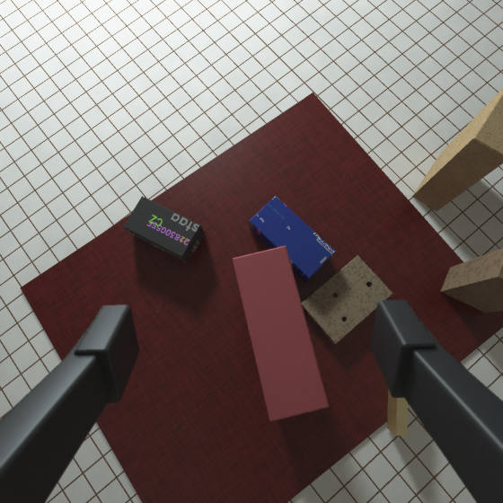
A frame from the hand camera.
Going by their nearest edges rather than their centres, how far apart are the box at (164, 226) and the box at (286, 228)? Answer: 0.043 metres
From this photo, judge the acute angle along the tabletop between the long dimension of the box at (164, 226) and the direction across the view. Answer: 28°
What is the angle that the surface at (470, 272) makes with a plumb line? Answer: 0°
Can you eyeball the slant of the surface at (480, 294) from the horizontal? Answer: 90°
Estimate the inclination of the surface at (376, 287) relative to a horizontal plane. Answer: 2°
